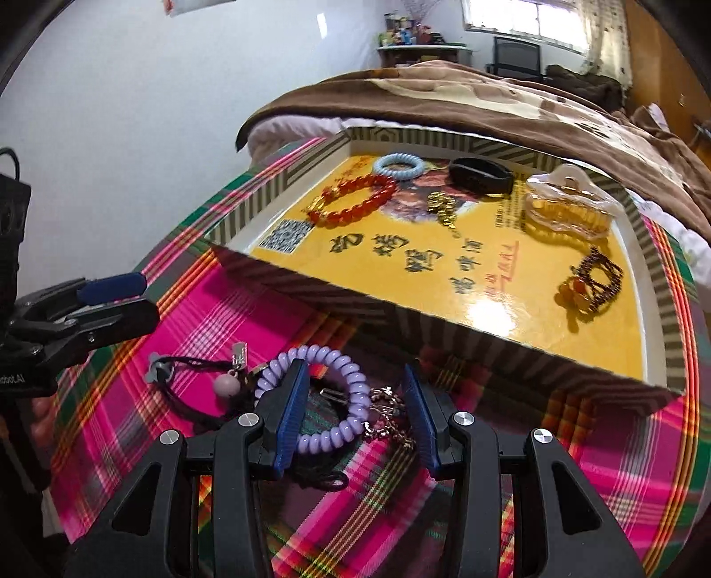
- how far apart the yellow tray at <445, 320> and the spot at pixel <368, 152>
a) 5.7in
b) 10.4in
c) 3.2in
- b
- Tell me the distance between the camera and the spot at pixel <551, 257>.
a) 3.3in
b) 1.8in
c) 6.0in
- c
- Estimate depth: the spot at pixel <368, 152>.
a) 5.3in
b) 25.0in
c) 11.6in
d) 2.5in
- c
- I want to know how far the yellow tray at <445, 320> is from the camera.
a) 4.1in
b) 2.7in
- a
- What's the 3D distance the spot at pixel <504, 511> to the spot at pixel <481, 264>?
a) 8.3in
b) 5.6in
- b
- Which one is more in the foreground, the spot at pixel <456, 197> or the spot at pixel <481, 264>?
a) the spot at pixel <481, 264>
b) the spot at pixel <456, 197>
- a
